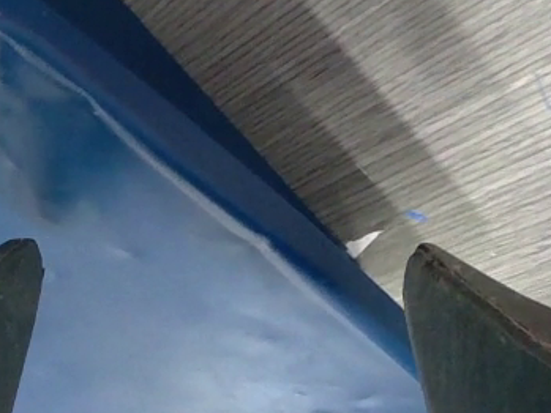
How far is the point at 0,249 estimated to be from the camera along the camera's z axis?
0.131 meters

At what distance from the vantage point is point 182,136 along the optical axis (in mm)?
149

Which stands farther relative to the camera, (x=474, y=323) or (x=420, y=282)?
(x=420, y=282)

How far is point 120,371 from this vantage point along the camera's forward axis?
202mm

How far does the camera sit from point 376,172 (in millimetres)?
209

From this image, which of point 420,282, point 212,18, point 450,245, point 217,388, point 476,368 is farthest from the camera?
point 450,245

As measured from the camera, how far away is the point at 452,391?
121 millimetres

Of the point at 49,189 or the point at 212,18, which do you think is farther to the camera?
the point at 212,18

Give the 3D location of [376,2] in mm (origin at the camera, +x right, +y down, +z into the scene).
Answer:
(25, -51, 171)

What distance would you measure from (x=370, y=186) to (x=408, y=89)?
0.124 ft

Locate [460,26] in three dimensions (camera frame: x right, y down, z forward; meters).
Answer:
(0.046, -0.045, 0.172)

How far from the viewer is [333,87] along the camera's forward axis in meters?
0.190

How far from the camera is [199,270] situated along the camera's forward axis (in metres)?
0.166

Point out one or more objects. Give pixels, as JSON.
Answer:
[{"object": "lid", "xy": [43, 257]}]

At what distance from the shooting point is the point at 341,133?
20.1 cm

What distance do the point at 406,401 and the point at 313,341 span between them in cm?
3.4

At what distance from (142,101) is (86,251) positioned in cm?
4.4

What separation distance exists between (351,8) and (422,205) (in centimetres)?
7.1
